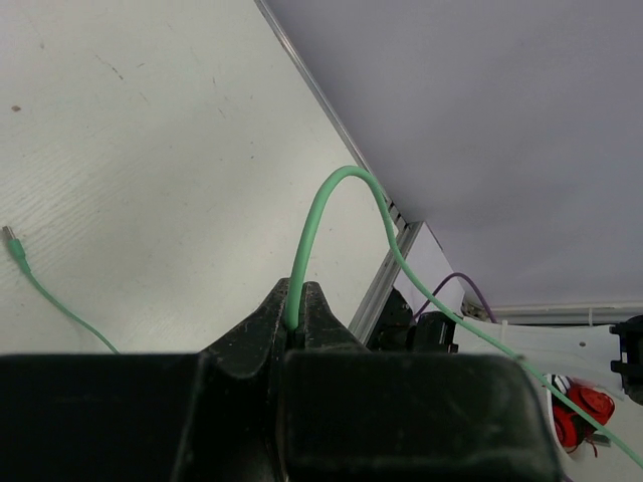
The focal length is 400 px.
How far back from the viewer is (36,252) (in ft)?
1.175

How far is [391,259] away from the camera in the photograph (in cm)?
77.2

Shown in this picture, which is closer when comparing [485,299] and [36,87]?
[36,87]

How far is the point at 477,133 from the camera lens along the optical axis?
0.659 m

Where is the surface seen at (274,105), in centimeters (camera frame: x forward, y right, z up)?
(59.7, -5.9, 21.1)

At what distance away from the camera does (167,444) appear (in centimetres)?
3.6

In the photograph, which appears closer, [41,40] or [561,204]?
[41,40]

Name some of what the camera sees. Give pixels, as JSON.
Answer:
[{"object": "cable", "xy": [335, 177]}]

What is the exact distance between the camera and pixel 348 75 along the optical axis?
69.0cm

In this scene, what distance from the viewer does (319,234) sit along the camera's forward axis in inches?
24.63

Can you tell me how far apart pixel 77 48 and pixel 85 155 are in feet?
0.378

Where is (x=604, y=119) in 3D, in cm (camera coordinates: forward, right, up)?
(56.0, 41.7, 17.9)

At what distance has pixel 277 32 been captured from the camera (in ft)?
2.090

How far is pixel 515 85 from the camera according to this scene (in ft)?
1.919

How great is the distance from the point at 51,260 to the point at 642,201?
2.632 feet

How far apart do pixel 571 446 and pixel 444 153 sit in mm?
680

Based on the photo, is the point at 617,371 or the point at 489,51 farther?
the point at 489,51

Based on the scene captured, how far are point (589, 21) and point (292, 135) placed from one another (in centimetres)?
41.7
